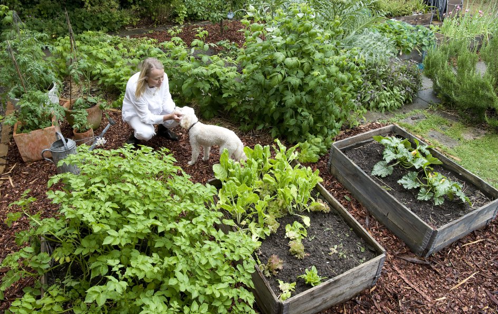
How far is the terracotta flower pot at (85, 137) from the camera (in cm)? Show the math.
Edges: (74, 136), (94, 136)
Real size ~ 26.4 cm
Apparent size = 94 - 74 = 20 px
Focal length ~ 350 px
Depth = focal length * real size / apparent size = 350 * 26.4 / 20 = 462.0 cm
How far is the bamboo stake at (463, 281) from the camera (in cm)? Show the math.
Edges: (450, 290), (478, 271)
Real size ~ 33.0 cm
Apparent size = sqrt((478 - 450)**2 + (290 - 271)**2) = 34 px
Depth = focal length * real size / apparent size = 350 * 33.0 / 34 = 339.7 cm
